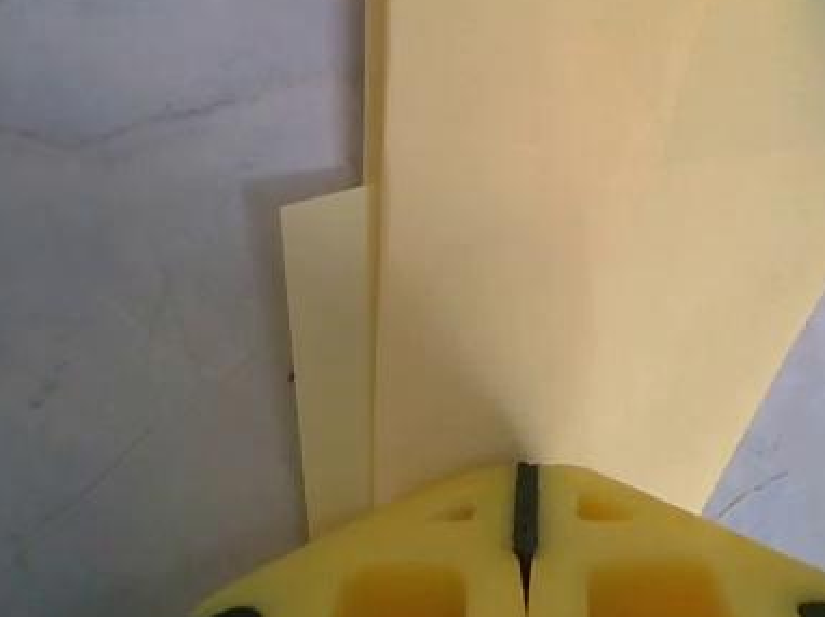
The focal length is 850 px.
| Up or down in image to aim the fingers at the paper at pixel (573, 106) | up |
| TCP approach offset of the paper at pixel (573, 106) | 1.6 cm |
